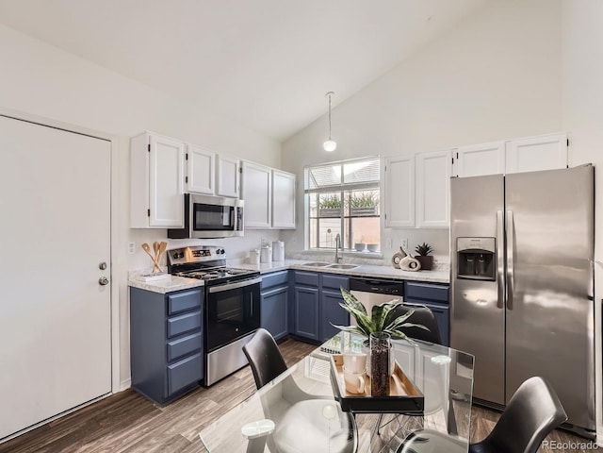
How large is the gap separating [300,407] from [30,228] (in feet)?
7.46

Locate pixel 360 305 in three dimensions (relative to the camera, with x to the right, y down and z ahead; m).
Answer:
(0.26, 0.35, 1.31)

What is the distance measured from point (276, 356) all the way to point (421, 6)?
3422 millimetres

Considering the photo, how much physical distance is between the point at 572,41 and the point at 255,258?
150 inches

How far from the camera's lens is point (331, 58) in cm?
321

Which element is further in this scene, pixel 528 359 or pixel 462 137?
pixel 462 137

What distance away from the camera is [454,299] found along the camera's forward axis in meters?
2.48

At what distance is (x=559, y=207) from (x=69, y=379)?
3.95 metres

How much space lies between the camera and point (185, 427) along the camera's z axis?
2.12 meters

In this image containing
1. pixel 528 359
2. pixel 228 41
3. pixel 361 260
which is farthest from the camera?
pixel 361 260

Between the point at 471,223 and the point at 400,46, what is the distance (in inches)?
89.4

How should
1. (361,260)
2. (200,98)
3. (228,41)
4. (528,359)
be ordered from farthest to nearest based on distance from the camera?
1. (361,260)
2. (200,98)
3. (228,41)
4. (528,359)

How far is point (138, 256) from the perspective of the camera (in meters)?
2.78

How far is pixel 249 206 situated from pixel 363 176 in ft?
5.24

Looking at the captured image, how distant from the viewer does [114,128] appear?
8.51 ft

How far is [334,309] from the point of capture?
338 cm

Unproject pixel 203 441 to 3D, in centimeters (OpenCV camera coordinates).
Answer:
(-35, 78, 106)

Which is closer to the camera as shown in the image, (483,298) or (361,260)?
(483,298)

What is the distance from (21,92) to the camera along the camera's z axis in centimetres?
208

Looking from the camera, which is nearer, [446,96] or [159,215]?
[159,215]

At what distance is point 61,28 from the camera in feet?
6.90

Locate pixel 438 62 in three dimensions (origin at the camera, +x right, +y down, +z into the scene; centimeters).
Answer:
(161, -192, 342)

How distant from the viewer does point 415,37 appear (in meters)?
3.29
